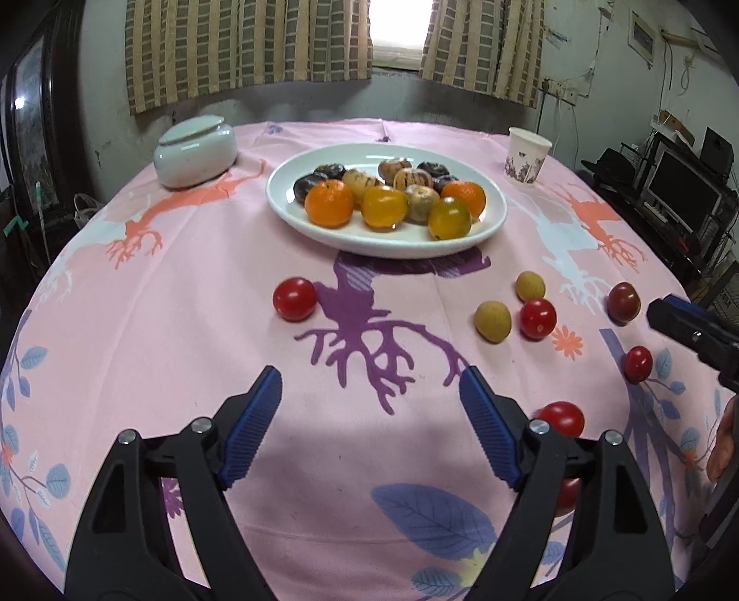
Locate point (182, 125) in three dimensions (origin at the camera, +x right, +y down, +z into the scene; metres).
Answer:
(-0.277, -0.248, 0.298)

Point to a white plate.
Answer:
(324, 229)

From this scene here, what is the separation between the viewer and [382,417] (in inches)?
5.80

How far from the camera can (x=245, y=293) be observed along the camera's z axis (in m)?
0.201

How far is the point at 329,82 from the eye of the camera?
0.792 meters

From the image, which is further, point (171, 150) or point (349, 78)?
point (349, 78)

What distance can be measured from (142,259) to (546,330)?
367 millimetres

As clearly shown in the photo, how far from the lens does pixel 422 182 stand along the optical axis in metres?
0.273

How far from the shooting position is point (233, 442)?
0.223 feet

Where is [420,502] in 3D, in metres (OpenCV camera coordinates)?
(0.026, 0.106, 0.114)

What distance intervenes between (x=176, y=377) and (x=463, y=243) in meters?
0.224

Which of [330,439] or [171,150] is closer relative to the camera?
[330,439]

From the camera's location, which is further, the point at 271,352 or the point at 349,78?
the point at 349,78

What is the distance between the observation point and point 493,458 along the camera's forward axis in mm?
76

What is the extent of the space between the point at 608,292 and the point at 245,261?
36.4cm

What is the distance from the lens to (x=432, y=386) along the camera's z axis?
16.0cm

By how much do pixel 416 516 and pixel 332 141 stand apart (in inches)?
19.28

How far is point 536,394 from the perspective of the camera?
0.155 m
